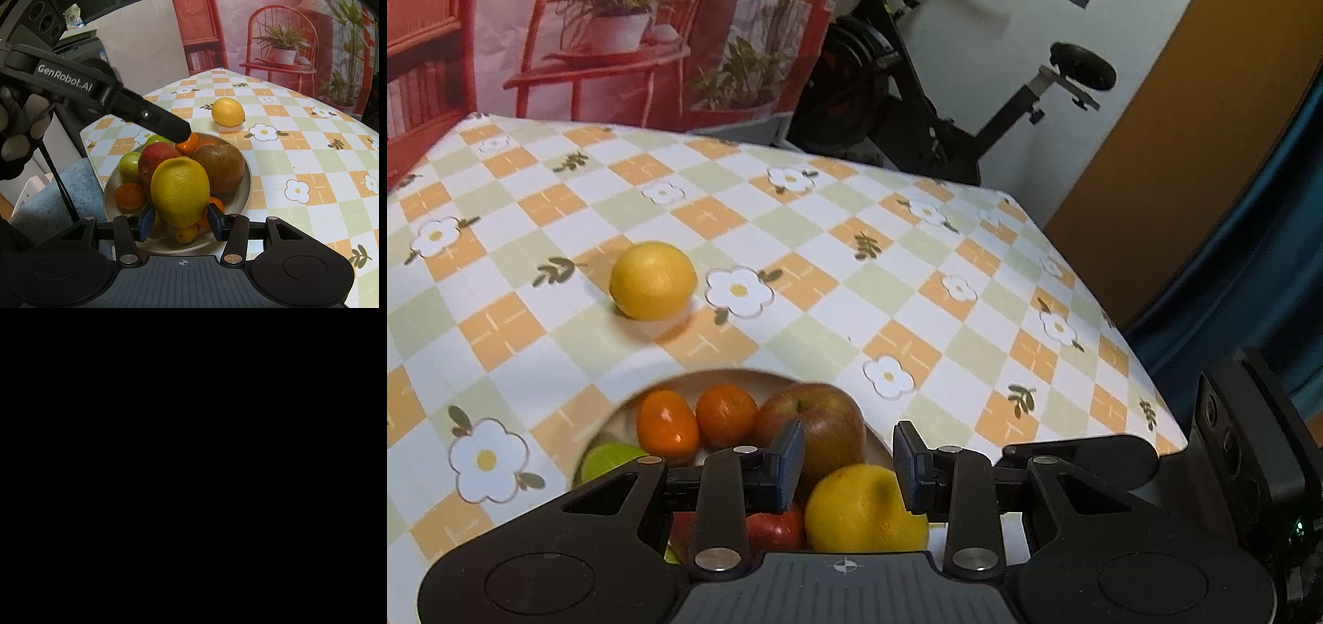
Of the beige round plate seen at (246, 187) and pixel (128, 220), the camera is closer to pixel (128, 220).
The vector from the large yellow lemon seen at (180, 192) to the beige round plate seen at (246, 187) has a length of 10.7 cm.
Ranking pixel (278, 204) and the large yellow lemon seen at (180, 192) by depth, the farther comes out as pixel (278, 204).
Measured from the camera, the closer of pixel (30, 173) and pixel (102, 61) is pixel (30, 173).
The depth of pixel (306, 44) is 57.8 cm.
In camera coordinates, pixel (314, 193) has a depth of 18.9 cm.
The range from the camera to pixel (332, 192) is 17.9 cm.
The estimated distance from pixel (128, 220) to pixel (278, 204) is 18.2 cm.
